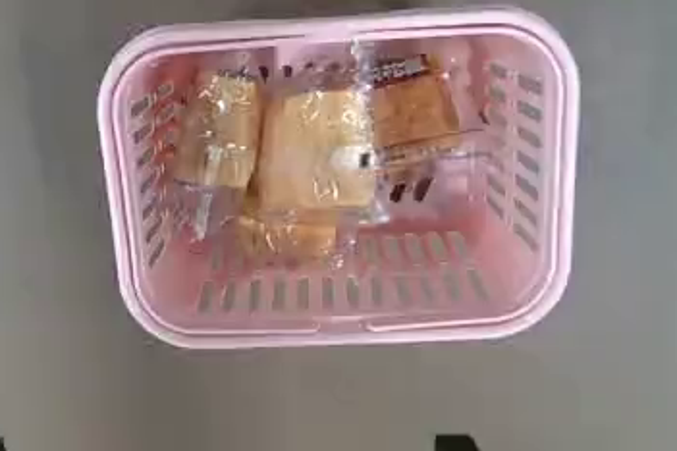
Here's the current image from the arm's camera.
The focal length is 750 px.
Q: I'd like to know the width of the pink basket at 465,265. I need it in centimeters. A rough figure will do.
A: 28 cm
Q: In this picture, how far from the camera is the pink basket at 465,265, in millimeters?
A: 534 mm
